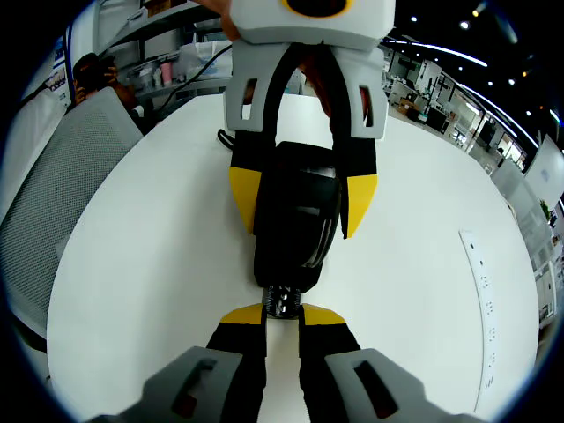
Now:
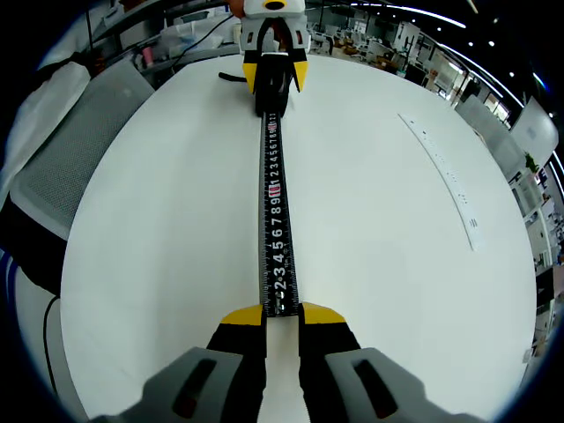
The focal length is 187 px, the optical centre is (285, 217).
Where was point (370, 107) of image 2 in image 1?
[432, 230]
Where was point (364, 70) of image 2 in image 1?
[409, 133]
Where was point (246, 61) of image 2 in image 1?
[238, 160]
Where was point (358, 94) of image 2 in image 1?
[415, 197]
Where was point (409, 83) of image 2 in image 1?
[451, 148]
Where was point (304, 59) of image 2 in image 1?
[371, 171]
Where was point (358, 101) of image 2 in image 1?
[417, 218]
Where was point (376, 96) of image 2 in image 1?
[434, 194]
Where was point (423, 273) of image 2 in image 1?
out of view
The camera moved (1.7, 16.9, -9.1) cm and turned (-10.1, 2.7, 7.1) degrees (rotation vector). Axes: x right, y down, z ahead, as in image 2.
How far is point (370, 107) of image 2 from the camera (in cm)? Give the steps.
In image 1: (432, 230)
Lens distortion: too large to triangulate
Estimated depth ≈ 28.4 cm
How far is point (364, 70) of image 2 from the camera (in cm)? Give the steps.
In image 1: (409, 133)
Lens distortion: too large to triangulate
Estimated depth ≈ 45.1 cm
